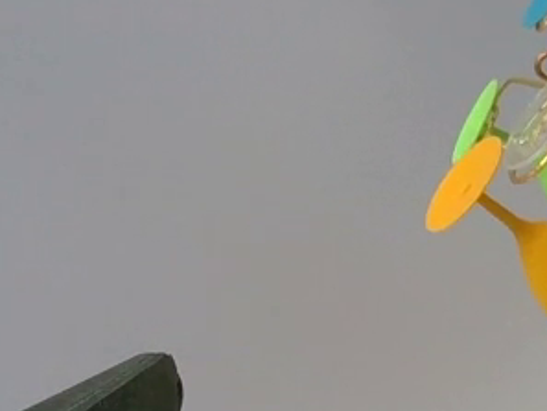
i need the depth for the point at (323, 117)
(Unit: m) about 0.798 meters
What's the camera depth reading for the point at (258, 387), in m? about 0.743 meters
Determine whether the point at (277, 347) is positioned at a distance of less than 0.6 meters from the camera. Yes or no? no
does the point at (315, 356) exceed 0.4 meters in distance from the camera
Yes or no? yes
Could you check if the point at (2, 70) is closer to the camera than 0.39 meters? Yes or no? no
